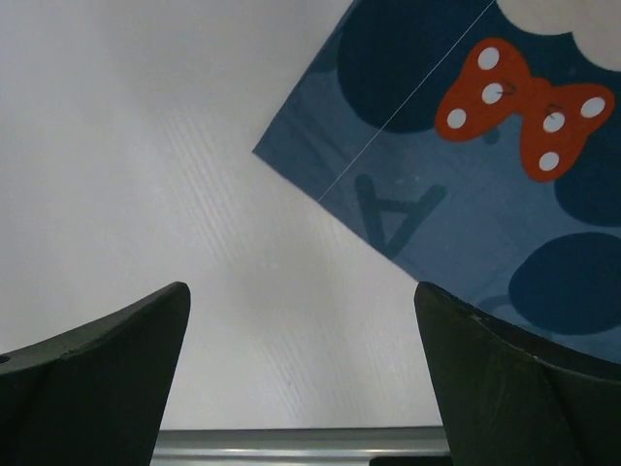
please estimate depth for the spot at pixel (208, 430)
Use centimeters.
37.0 cm, roughly.
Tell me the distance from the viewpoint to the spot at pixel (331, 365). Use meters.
Close to 0.295 m.
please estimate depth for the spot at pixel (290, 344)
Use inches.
Approximately 11.5 in.
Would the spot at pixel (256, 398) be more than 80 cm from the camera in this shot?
no
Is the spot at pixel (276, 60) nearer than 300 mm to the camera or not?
yes
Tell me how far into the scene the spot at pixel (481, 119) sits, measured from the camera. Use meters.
The camera is 0.192 m from the spot at pixel (481, 119).
